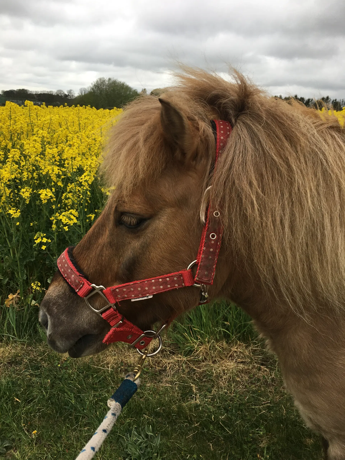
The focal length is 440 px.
I'm curious how long the halter buckle at pixel column 201, row 286 is.
[A] 10.4 cm
[B] 5.7 cm
B
Estimate the actual length of the red halter.
[A] 56.6 cm
[B] 32.5 cm
B
How about the lead rope at pixel column 117, row 403, does it exceed 4.4 cm across?
[A] No
[B] Yes
A
Need to know how long the metal halter ring at pixel column 153, row 336 is before moving on.
[A] 5.7 cm
[B] 1.2 cm
[C] 2.6 cm
A
